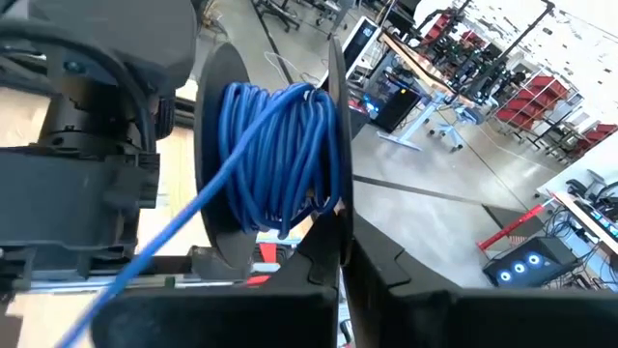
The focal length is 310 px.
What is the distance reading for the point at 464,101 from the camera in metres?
3.346

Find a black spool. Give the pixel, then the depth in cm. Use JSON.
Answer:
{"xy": [218, 165], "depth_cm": 10.9}

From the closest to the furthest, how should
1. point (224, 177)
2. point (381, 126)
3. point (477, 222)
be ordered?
point (224, 177) < point (477, 222) < point (381, 126)

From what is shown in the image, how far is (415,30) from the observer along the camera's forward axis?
3.826m

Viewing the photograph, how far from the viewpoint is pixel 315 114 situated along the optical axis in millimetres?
106

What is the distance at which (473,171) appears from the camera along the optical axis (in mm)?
4243

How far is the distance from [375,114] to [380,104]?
148 mm

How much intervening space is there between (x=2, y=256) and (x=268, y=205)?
125 mm

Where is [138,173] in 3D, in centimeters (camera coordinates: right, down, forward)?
(-7.3, 0.0, 13.2)

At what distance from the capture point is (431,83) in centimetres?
310.4

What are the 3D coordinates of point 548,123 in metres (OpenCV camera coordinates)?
(4.018, -0.820, 5.115)

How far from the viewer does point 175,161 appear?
1.766ft

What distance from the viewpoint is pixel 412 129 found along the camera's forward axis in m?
3.596

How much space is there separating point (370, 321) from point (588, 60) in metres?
6.227

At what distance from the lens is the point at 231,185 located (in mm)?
110

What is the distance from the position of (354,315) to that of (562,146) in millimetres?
6643

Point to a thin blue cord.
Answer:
(280, 145)

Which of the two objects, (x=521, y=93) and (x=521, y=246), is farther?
(x=521, y=93)

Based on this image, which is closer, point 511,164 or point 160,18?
point 160,18
